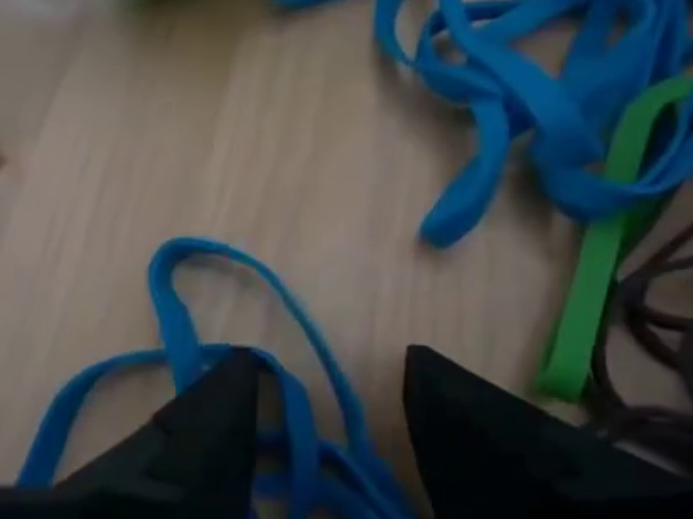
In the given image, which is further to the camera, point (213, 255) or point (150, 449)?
point (213, 255)

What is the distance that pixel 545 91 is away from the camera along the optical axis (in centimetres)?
11.2

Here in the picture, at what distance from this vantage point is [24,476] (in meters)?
0.10

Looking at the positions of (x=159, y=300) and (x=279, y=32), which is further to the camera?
(x=279, y=32)

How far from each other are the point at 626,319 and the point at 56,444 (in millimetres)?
116

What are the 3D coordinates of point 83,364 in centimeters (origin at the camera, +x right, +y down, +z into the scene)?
(-5.6, 2.2, 10.9)

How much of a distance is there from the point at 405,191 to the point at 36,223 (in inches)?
3.35

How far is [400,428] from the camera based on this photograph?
107 millimetres

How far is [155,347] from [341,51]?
8.4 centimetres

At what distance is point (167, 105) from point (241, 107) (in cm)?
1.8

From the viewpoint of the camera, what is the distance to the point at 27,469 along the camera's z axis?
0.10m

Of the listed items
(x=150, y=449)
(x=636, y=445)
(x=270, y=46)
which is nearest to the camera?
(x=150, y=449)

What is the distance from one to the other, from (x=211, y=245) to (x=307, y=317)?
0.03 metres

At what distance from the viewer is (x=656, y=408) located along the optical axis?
4.17 inches

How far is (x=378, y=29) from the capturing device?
134mm

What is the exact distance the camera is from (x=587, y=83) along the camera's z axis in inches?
4.69

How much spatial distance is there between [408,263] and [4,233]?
0.304 ft

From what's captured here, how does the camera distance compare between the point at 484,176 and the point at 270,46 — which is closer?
the point at 484,176

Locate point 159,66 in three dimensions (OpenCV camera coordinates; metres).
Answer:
(-0.047, -0.049, 0.134)

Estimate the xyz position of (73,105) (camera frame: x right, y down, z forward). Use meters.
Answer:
(-0.068, -0.039, 0.130)

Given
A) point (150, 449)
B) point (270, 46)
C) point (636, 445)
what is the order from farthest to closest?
point (270, 46) → point (636, 445) → point (150, 449)

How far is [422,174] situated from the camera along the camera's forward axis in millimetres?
125

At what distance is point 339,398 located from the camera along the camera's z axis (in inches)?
4.21
